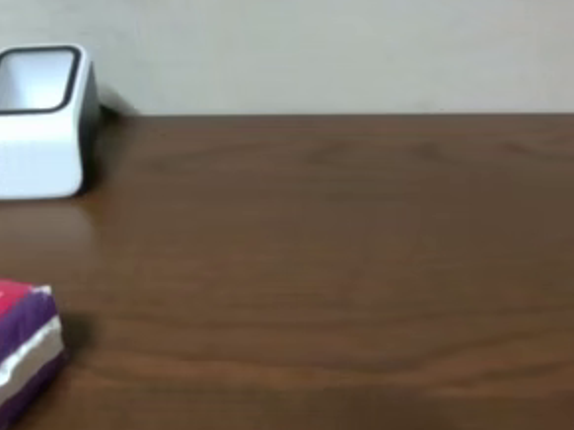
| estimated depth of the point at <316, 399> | 31 cm. |
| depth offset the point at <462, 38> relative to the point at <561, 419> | 26 cm. |
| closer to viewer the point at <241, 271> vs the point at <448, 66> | The point at <241, 271>. |
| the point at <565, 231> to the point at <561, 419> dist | 16 cm. |
